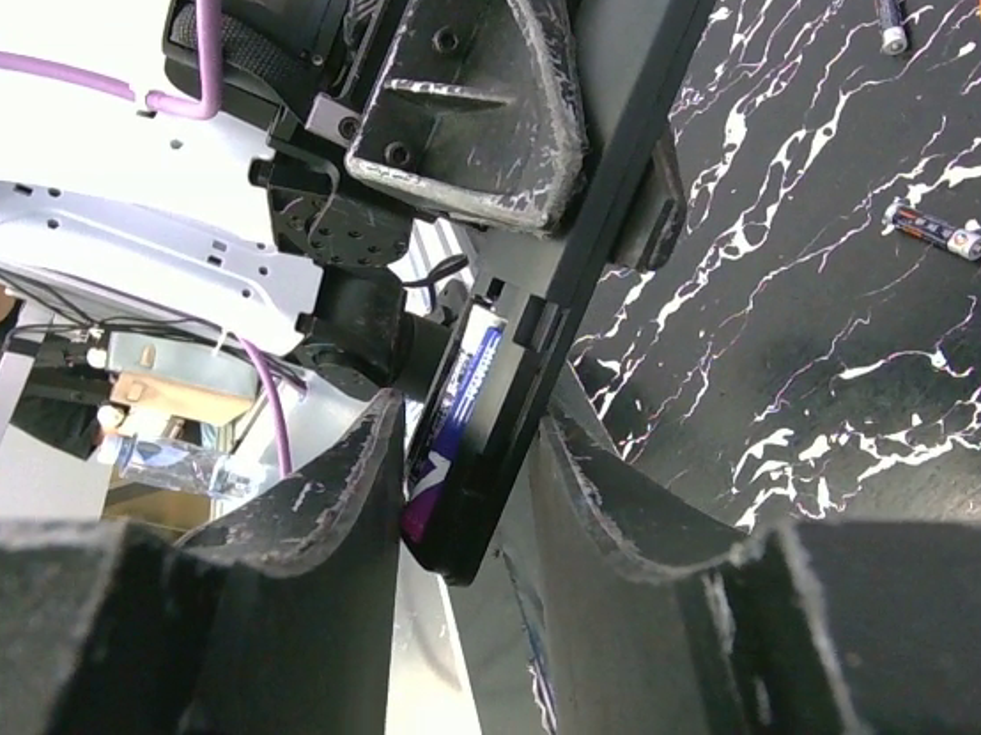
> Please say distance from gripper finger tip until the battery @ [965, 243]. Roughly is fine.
9 in from the fingertips.
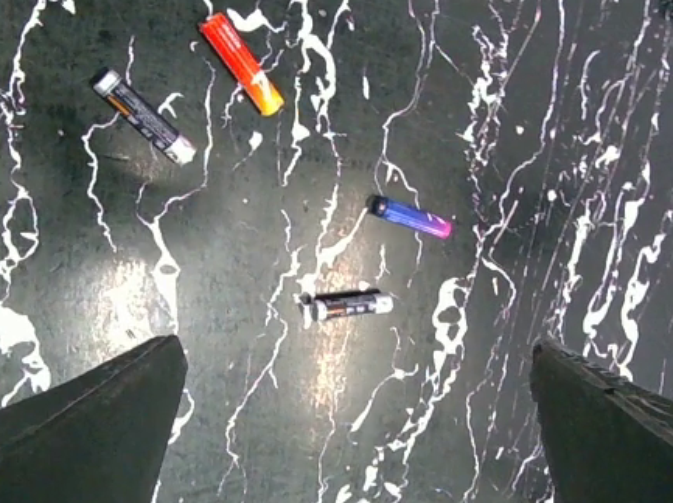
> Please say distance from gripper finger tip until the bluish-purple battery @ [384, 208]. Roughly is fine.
6 in from the fingertips.
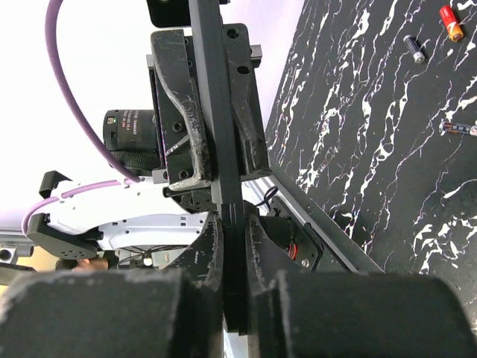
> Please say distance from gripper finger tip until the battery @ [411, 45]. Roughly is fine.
14 in from the fingertips.
